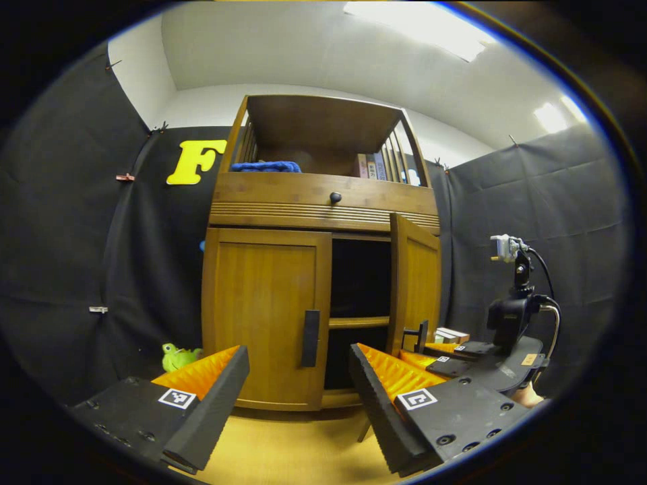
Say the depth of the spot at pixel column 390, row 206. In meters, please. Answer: Roughly 0.498 meters.
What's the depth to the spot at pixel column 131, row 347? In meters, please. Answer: Roughly 0.555 meters.
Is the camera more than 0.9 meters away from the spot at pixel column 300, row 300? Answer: No.
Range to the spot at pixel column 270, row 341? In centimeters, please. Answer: Roughly 41.2 centimeters.
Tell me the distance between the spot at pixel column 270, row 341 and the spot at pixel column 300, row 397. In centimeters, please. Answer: Roughly 19.4 centimeters.
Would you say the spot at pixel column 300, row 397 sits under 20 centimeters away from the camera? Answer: No.
